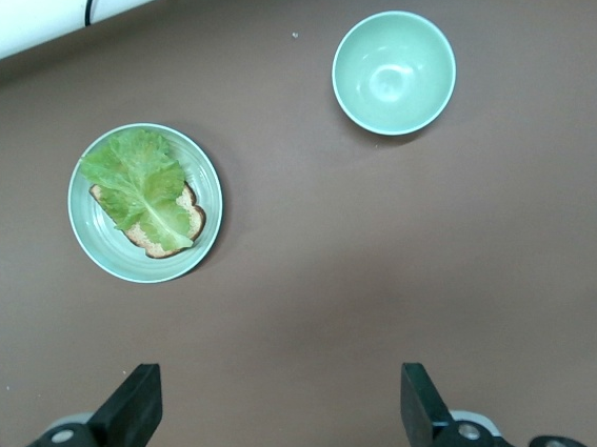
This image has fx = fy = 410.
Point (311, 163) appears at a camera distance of 20.1 in.
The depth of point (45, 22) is 20.7 in.
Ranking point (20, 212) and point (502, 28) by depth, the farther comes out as point (20, 212).
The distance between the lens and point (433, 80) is 18.2 in.
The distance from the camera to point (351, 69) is 18.5 in.
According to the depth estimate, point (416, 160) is 19.6 in from the camera.
